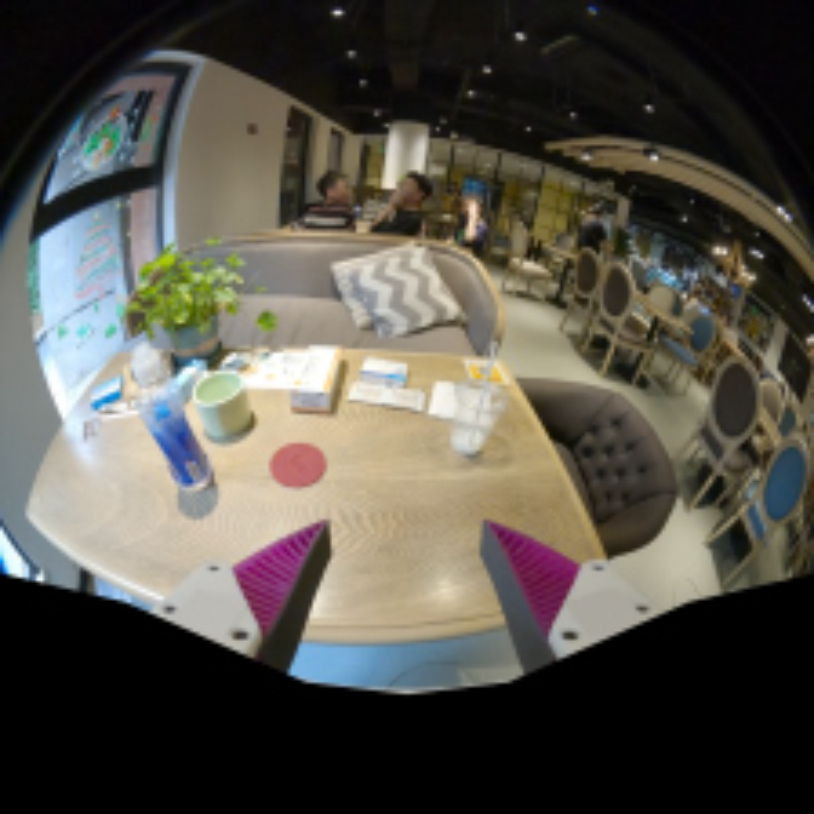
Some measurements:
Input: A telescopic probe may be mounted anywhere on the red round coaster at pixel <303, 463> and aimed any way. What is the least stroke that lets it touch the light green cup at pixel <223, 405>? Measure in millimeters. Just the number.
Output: 79
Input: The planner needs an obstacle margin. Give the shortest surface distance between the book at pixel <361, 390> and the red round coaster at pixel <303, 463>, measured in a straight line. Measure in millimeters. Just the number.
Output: 139
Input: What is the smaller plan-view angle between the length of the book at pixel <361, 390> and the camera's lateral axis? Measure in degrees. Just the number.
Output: 4
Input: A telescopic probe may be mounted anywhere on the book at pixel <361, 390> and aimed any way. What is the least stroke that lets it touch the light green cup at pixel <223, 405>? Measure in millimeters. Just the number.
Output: 193
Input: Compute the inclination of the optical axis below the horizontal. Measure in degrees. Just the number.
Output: 39
